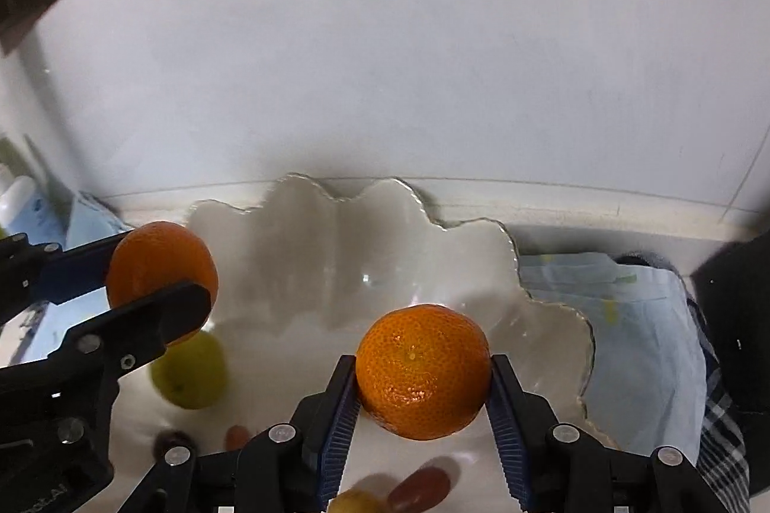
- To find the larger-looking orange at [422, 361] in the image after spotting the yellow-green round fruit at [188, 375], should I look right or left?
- Right.
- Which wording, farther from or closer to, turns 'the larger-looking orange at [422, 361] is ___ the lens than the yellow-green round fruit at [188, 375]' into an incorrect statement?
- Farther from.
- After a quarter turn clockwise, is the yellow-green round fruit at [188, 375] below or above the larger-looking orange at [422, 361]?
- Above.
